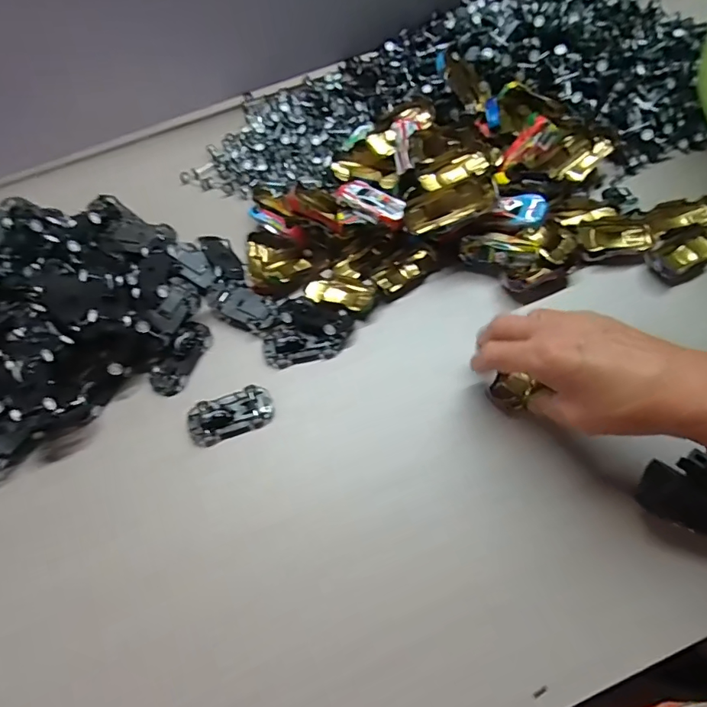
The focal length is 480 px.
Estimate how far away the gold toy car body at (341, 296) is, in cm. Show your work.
Edges: (305, 287), (376, 303)
True size ≈ 6.2 cm
Apparent size = sqrt((376 - 305)^2 + (303 - 287)^2) = 73 px
Distance from the camera = focal length * true size / apparent size = 480 * 6.2 / 73 = 40.8 cm
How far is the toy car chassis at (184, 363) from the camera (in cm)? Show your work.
Edges: (206, 326), (156, 393)
True size ≈ 6.9 cm
Apparent size = sqrt((206 - 156)^2 + (393 - 326)^2) = 84 px
Distance from the camera = focal length * true size / apparent size = 480 * 6.9 / 84 = 39.4 cm
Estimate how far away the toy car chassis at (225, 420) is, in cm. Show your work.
Edges: (187, 430), (272, 401)
True size ≈ 6.9 cm
Apparent size = sqrt((272 - 187)^2 + (430 - 401)^2) = 90 px
Distance from the camera = focal length * true size / apparent size = 480 * 6.9 / 90 = 36.8 cm
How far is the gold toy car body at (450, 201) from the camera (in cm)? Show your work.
Edges: (403, 224), (496, 192)
True size ≈ 8.1 cm
Apparent size = sqrt((496 - 403)^2 + (224 - 192)^2) = 98 px
Distance from the camera = focal length * true size / apparent size = 480 * 8.1 / 98 = 39.7 cm
